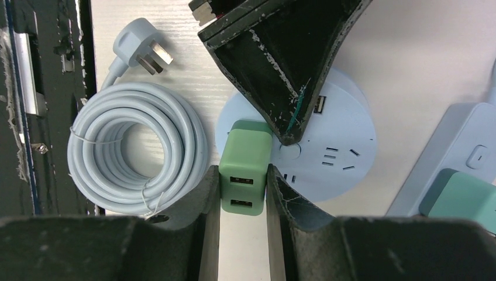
the green USB plug located at (245, 159) measured length = 6 centimeters
depth to the green USB plug located at (245, 159) = 13 centimeters
